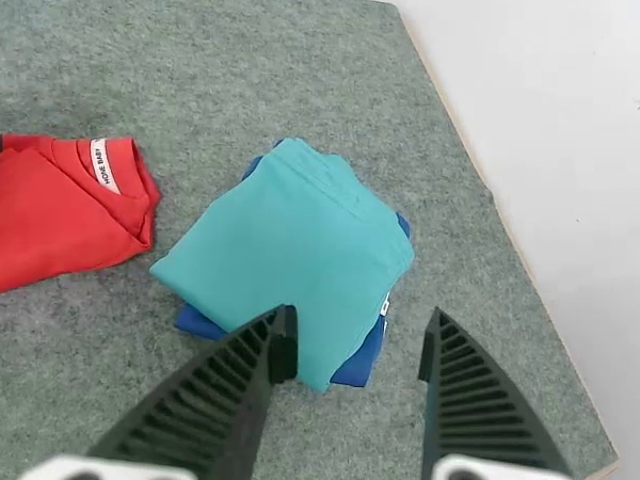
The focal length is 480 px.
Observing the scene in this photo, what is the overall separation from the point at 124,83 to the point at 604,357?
518 mm

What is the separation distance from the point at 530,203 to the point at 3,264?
1.579 ft

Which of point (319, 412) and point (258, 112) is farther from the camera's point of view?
point (258, 112)

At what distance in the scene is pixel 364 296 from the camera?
13.50 inches

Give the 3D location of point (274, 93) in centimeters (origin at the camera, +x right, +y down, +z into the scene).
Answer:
(-4.6, -14.7, 48.5)

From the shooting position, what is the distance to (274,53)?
512 millimetres

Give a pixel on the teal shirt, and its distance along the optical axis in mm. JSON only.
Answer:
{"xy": [287, 235], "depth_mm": 345}

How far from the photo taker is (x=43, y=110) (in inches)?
14.83

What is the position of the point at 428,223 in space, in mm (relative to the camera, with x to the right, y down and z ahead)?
(111, -17, 492)

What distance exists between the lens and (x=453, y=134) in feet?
1.885

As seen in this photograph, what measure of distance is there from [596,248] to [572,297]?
0.058m

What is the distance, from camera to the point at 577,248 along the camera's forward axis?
483 millimetres

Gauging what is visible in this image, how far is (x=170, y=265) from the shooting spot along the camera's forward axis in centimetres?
32.4

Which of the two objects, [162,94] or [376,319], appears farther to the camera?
[162,94]

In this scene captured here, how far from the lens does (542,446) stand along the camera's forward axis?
82 millimetres

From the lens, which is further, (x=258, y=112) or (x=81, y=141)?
(x=258, y=112)

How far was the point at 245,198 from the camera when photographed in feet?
1.140

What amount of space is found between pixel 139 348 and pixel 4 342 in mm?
78
